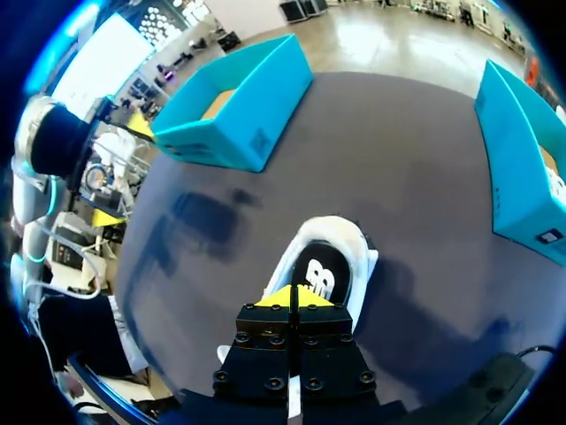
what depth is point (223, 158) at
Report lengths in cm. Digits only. 31.7
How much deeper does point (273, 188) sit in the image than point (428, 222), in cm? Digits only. 10.1
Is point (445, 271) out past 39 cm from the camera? No
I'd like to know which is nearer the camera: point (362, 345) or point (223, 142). point (362, 345)
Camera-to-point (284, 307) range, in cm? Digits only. 8.5
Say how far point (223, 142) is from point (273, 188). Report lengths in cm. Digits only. 11.2
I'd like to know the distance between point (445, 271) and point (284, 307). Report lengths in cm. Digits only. 22.4
